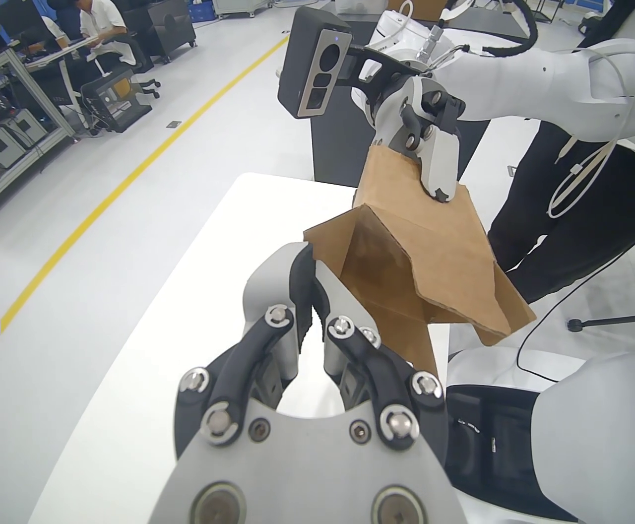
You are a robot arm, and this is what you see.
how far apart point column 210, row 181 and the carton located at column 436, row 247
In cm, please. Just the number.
190.3
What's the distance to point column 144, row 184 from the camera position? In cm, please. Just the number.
177.8
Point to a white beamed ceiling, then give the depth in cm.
Not in frame
